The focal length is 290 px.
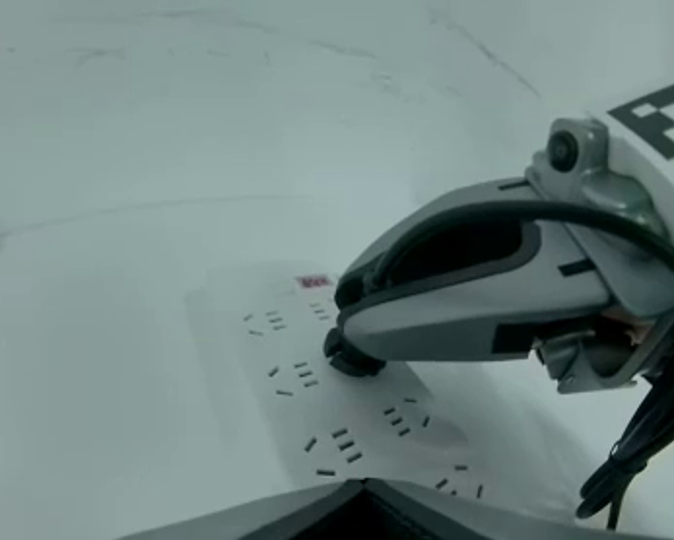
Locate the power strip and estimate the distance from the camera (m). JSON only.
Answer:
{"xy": [337, 410], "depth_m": 0.125}

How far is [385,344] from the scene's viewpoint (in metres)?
0.112

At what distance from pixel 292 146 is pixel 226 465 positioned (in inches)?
14.98

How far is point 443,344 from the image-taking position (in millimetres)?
104

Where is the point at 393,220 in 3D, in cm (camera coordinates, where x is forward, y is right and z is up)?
(44.0, 8.3, 7.6)

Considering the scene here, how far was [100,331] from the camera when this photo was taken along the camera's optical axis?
0.167 metres

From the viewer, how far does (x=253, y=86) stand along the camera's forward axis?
1.077 feet

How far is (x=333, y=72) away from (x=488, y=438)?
43.5 cm

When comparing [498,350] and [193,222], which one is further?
[193,222]

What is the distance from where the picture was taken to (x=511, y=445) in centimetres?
14.7

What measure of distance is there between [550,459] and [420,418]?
117 mm

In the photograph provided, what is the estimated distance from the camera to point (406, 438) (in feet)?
0.388

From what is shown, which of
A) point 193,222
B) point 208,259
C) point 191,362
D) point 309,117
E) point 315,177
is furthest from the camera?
point 315,177

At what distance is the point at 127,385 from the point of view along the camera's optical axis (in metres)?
0.141

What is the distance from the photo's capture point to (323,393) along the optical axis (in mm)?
132

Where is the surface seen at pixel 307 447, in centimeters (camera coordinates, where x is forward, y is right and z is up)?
(10.7, -1.4, -7.3)

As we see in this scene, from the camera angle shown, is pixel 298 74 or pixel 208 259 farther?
pixel 298 74

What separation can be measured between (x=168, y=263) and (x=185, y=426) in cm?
15.6
